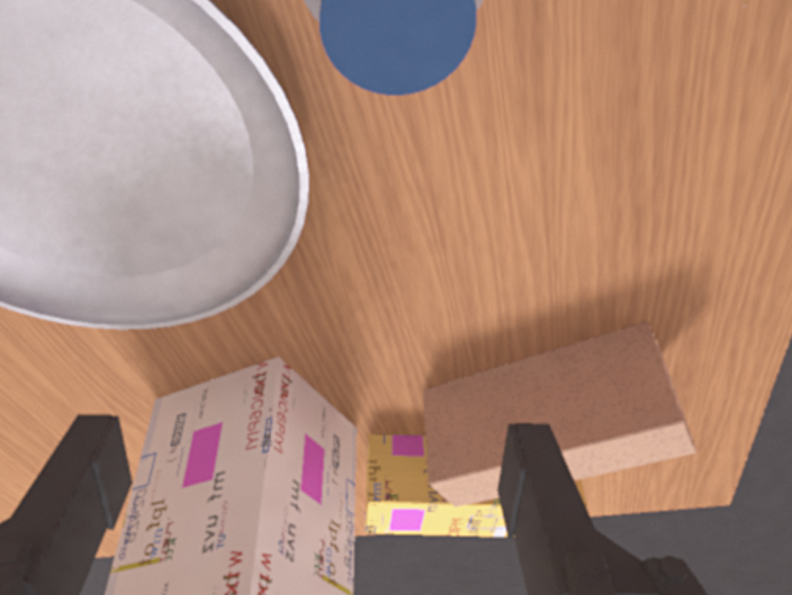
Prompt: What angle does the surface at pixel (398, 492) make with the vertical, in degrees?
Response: ~0 degrees.

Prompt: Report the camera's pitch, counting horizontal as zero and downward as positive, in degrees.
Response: ~41 degrees.

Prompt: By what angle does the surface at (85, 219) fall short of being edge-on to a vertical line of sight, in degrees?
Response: ~90 degrees.

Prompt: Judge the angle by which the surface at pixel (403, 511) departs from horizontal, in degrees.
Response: ~1 degree.

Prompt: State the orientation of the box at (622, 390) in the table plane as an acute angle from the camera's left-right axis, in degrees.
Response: ~29 degrees.

